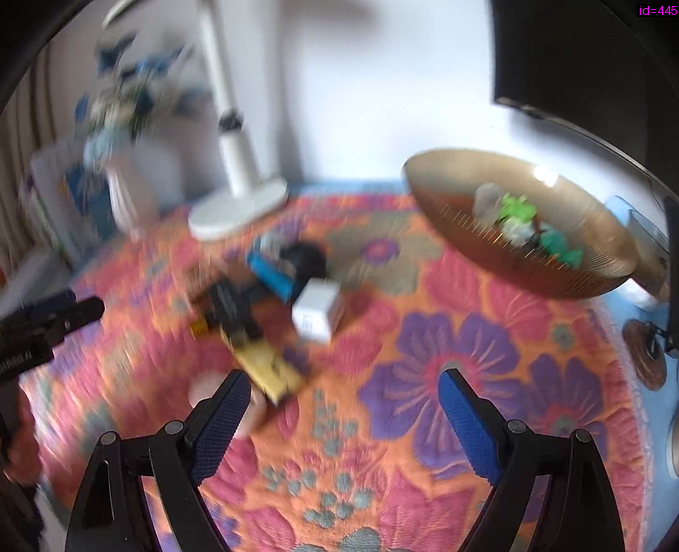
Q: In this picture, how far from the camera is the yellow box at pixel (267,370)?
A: It's roughly 153 millimeters from the lens.
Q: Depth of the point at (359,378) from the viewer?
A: Approximately 157 millimeters.
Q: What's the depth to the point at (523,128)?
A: It's about 277 millimeters away.
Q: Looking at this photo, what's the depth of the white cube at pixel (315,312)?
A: It's 165 millimeters away.
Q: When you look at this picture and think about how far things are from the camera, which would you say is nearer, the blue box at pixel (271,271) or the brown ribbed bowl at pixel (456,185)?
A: Closer: the blue box
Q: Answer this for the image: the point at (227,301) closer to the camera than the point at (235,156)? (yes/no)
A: yes
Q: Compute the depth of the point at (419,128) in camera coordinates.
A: It's 328 millimeters away.
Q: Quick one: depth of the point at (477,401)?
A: About 80 millimeters from the camera.
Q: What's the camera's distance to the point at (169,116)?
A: Roughly 320 millimeters.
